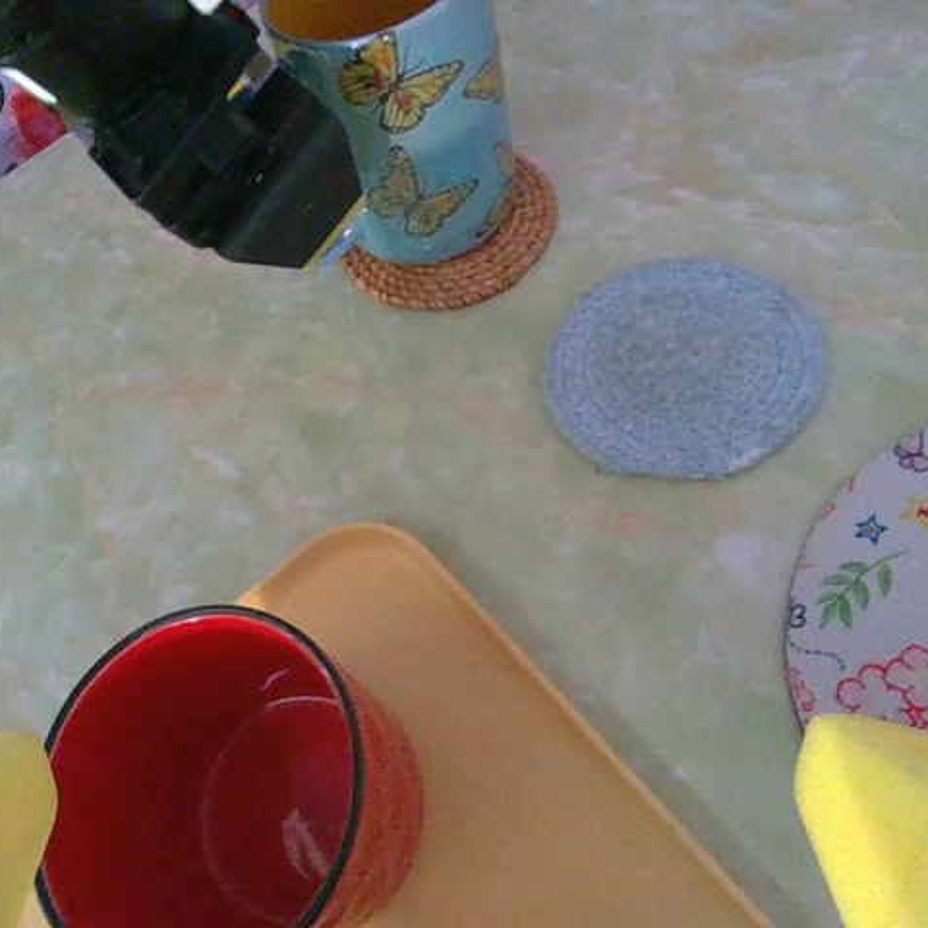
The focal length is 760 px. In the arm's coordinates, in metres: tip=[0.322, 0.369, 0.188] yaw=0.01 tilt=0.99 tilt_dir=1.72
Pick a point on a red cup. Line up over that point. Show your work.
Red cup: at (221, 783)
Going straight down, the gripper lands at: (543, 853)
Gap right in the picture ≈ -0.107 m
Gap up in the picture ≈ 0.024 m
Picture right, in the arm's axes = (cos(yaw), sin(yaw)) = (cos(0.01), sin(0.01)) = (1.000, 0.010)
Picture up, in the arm's axes = (-sin(yaw), cos(yaw)) = (-0.010, 1.000)
Move = gap right × picture right + gap up × picture up = -0.107 × (1.000, 0.010) + 0.024 × (-0.010, 1.000) = (-0.107, 0.023) m
New position = tip + move = (0.322, 0.369) + (-0.107, 0.023) = (0.215, 0.392) m
Length of the move = √((-0.107)² + 0.023²) = 0.109 m
Lined up before the move (within 0.02 m)? 0.109 ≥ 0.02, so no
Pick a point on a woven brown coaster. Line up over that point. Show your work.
Woven brown coaster: at (461, 261)
Going straight down, the gripper lands at: (543, 853)
Gap right in the picture ≈ -0.012 m
Gap up in the picture ≈ 0.247 m
Picture right, in the arm's axes = (cos(yaw), sin(yaw)) = (cos(0.01), sin(0.01)) = (1.000, 0.010)
Picture up, in the arm's axes = (-sin(yaw), cos(yaw)) = (-0.010, 1.000)
Move = gap right × picture right + gap up × picture up = -0.012 × (1.000, 0.010) + 0.247 × (-0.010, 1.000) = (-0.014, 0.247) m
New position = tip + move = (0.322, 0.369) + (-0.014, 0.247) = (0.308, 0.616) m
Length of the move = √((-0.014)² + 0.247²) = 0.247 m
Lined up before the move (within 0.02 m)? 0.247 ≥ 0.02, so no
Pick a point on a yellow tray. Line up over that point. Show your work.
Yellow tray: at (540, 754)
Going straight down, the gripper lands at: (543, 853)
Gap right in the picture ≈ 0.002 m
Gap up in the picture ≈ 0.029 m
Picture right, in the arm's axes = (cos(yaw), sin(yaw)) = (cos(0.01), sin(0.01)) = (1.000, 0.010)
Picture up, in the arm's axes = (-sin(yaw), cos(yaw)) = (-0.010, 1.000)
Move = gap right × picture right + gap up × picture up = 0.002 × (1.000, 0.010) + 0.029 × (-0.010, 1.000) = (0.002, 0.029) m
New position = tip + move = (0.322, 0.369) + (0.002, 0.029) = (0.324, 0.398) m
Length of the move = √(0.002² + 0.029²) = 0.029 m
Lined up before the move (within 0.02 m)? 0.029 ≥ 0.02, so no
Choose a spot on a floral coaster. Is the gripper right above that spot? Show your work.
Floral coaster: at (925, 580)
Going straight down, the gripper lands at: (543, 853)
Gap right in the picture ≈ 0.133 m
Gap up in the picture ≈ 0.076 m
Picture right, in the arm's axes = (cos(yaw), sin(yaw)) = (cos(0.01), sin(0.01)) = (1.000, 0.010)
Picture up, in the arm's axes = (-sin(yaw), cos(yaw)) = (-0.010, 1.000)
Move = gap right × picture right + gap up × picture up = 0.133 × (1.000, 0.010) + 0.076 × (-0.010, 1.000) = (0.132, 0.077) m
New position = tip + move = (0.322, 0.369) + (0.132, 0.077) = (0.454, 0.446) m
Length of the move = √(0.132² + 0.077²) = 0.153 m
Lined up (within 0.02 m)? 0.153 ≥ 0.02, so no
